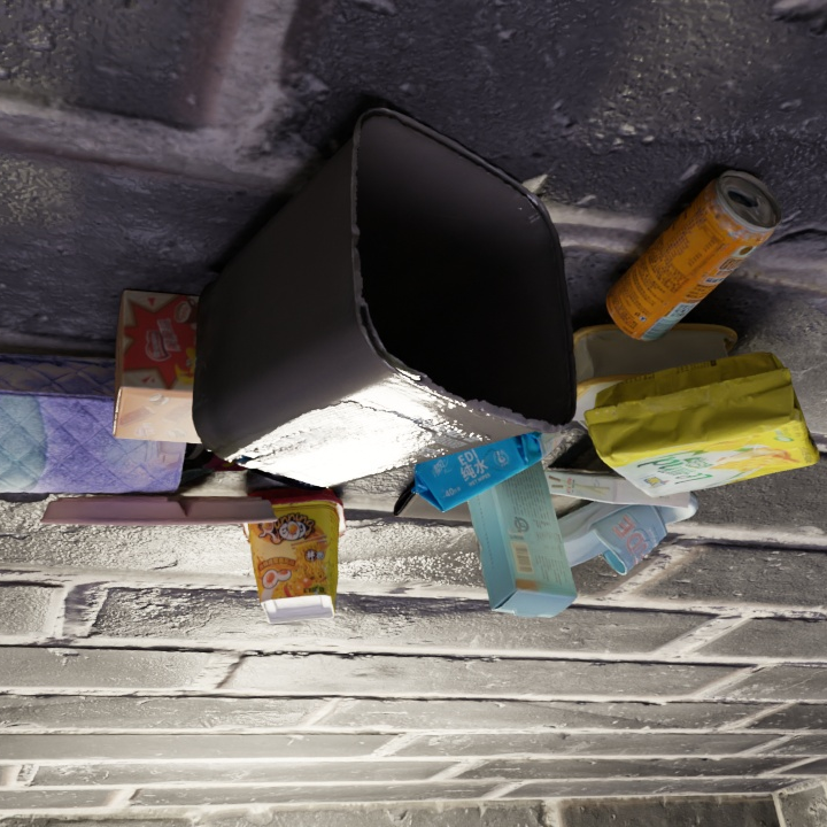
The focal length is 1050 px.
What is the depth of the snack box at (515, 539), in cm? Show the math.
Opposite edges: (509, 477), (547, 617)
Physical size ≈ 14.9 cm
Size in the image = √((547 − 509)² + (617 − 477)²) = 145 px
Depth = focal length × physical size ÷ size in the image = 1050 × 14.9 ÷ 145 = 107.9 cm
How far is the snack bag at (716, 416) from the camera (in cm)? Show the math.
Opposite edges: (594, 449), (799, 404)
Physical size ≈ 17.8 cm
Size in the image = √((799 − 594)² + (449 − 404)²) = 210 px
Depth = focal length × physical size ÷ size in the image = 1050 × 17.8 ÷ 210 = 89.0 cm
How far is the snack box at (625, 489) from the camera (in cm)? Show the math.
Opposite edges: (547, 480), (690, 499)
Physical size ≈ 15.0 cm
Size in the image = √((690 − 547)² + (499 − 480)²) = 144 px
Depth = focal length × physical size ÷ size in the image = 1050 × 15.0 ÷ 144 = 109.4 cm
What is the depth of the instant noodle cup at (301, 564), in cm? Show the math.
Opposite edges: (292, 488), (292, 622)
Physical size ≈ 14.7 cm
Size in the image = 622 − 488 = 134 px
Depth = focal length × physical size ÷ size in the image = 1050 × 14.7 ÷ 134 = 115.2 cm
